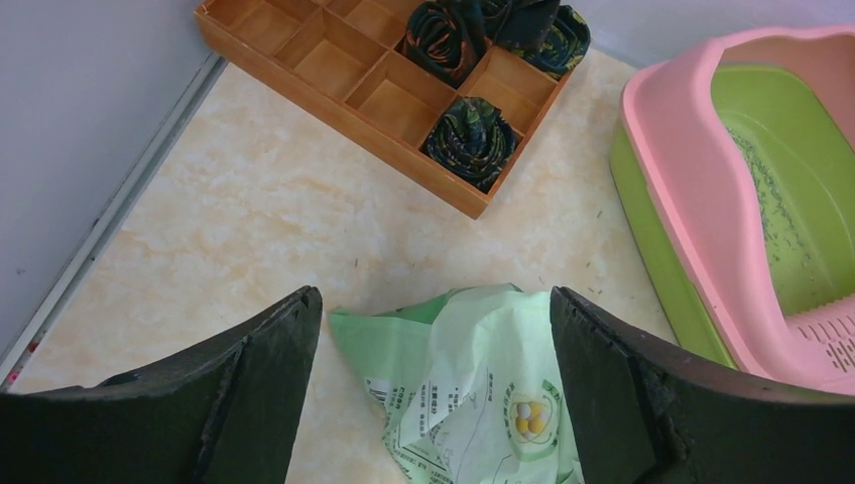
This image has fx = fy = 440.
[request] Along the gripper's pointing direction, would the litter box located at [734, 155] lie beyond a 10 cm advance? True or false?
[reply] true
